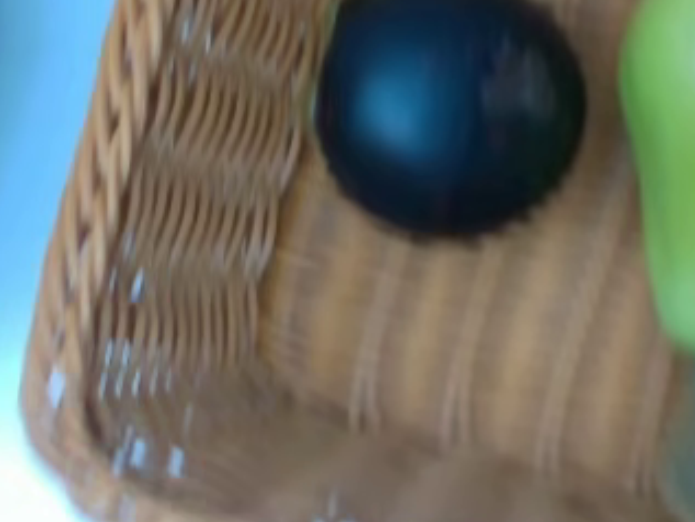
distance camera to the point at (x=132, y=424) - 0.301 metres.
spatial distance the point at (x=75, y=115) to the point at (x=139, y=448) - 0.120 metres.
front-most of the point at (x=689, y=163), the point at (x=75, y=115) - The point at (x=689, y=163).
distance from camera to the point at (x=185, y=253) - 0.318 metres.
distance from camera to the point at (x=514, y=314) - 0.337 metres.
